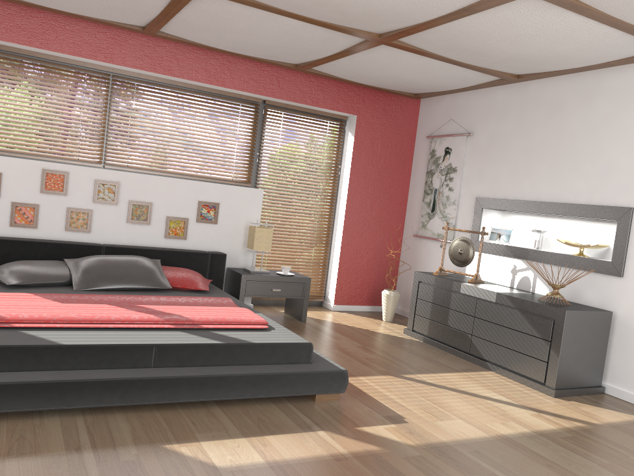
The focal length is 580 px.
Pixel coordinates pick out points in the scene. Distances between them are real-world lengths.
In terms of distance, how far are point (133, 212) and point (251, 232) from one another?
106 centimetres

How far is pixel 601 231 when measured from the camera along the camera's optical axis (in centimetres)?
465

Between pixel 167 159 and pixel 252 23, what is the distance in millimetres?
1811

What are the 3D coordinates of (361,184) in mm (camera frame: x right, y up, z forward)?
(478, 579, 6236)

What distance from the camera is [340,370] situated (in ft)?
10.9

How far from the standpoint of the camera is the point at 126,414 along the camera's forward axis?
279 centimetres

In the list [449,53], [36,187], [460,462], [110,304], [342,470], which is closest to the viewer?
[342,470]

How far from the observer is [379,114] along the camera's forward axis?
6246 millimetres

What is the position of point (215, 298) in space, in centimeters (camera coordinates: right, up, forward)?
(-74, -44, 418)

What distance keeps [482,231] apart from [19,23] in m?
4.19

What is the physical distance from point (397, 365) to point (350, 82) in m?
2.90

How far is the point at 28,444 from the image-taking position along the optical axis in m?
2.37

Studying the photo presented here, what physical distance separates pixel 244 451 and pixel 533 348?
2483 mm

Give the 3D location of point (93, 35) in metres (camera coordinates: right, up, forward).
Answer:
(-1.87, 1.70, 4.86)

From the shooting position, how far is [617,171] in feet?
14.1

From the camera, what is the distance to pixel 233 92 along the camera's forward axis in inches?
220

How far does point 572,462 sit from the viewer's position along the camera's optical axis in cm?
287

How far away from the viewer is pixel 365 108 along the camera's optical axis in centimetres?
616

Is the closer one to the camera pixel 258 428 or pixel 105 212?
pixel 258 428

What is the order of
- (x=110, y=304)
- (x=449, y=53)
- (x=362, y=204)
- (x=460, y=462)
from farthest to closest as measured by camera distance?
(x=362, y=204) → (x=449, y=53) → (x=110, y=304) → (x=460, y=462)

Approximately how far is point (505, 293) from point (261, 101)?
2993 millimetres

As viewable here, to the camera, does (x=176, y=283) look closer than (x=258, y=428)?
No

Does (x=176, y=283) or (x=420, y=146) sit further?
(x=420, y=146)
